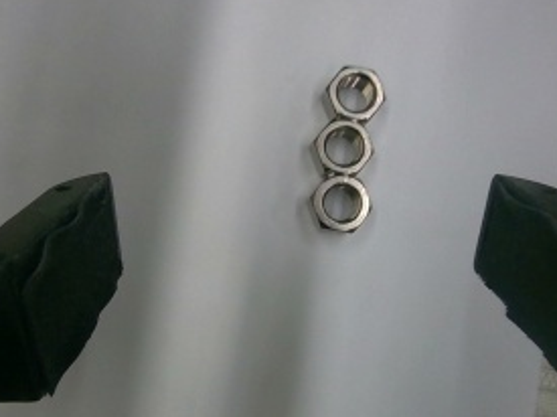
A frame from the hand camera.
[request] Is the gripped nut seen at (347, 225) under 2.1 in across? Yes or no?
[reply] Yes
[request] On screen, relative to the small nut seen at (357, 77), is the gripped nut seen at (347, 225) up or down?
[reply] Down
